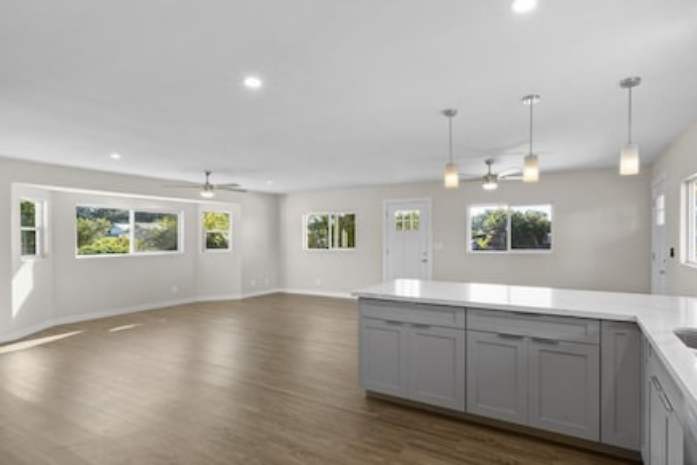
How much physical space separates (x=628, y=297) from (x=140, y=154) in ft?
18.4

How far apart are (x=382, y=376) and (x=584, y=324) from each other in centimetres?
154

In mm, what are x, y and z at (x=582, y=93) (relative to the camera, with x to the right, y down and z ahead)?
(1843, -1081, 2888)

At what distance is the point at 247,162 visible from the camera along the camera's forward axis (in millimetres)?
5877

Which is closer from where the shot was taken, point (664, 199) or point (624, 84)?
point (624, 84)

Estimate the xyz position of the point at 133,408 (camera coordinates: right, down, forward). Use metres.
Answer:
(-1.64, 1.38, 3.24)

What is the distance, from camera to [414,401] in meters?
2.93

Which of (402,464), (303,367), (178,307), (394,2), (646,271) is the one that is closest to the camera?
(394,2)

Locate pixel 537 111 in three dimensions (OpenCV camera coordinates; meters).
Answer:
(1.70, -1.07, 3.33)

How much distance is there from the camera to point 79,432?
289 centimetres

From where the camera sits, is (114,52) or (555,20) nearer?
(555,20)

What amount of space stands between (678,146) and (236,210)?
782 cm

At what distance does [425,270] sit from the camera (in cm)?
768

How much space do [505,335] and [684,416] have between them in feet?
4.21

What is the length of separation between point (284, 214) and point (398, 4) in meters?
8.01

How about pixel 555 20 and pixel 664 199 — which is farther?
pixel 664 199

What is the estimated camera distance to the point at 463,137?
426 centimetres

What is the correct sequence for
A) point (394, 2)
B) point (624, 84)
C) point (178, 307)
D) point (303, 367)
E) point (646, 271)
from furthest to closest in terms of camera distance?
point (178, 307)
point (646, 271)
point (303, 367)
point (624, 84)
point (394, 2)

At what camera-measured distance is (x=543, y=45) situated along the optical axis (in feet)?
7.16

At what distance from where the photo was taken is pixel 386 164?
5881mm

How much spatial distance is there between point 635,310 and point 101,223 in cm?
773

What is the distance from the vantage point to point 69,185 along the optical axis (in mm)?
6321

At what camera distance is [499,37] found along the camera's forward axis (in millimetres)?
2122
